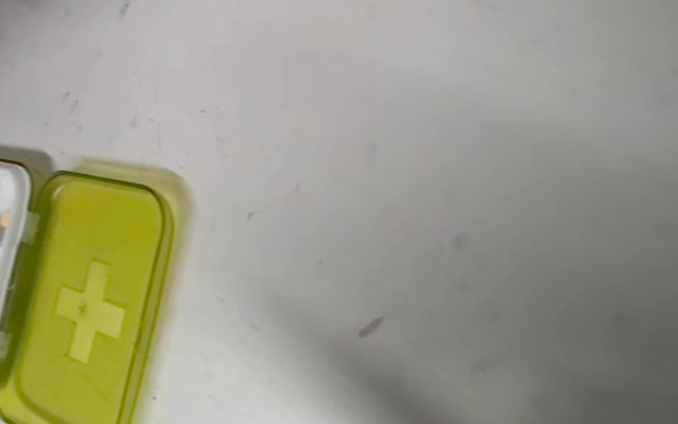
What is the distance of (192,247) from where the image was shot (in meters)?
0.18

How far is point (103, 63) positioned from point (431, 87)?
0.13m

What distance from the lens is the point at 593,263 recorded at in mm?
148

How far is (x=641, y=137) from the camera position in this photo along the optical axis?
0.15 meters

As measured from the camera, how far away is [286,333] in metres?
0.16

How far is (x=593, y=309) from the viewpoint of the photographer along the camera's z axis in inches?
5.73

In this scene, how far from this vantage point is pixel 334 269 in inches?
6.41

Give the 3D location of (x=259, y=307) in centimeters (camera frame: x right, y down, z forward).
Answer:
(-2.6, 2.9, 16.7)

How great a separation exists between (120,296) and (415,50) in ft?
0.41

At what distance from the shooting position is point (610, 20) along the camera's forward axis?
158 mm

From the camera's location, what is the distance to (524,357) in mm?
147

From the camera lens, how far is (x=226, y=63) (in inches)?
7.39

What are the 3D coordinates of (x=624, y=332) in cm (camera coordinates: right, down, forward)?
(6.2, 2.7, 14.3)

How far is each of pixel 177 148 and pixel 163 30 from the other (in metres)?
0.05

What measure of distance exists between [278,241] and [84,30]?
0.13 meters

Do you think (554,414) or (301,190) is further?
(301,190)

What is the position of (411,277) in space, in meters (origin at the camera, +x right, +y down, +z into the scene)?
(0.018, 0.018, 0.157)

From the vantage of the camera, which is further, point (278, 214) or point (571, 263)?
point (278, 214)

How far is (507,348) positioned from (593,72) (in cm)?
6.8

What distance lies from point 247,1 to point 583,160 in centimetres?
11.4
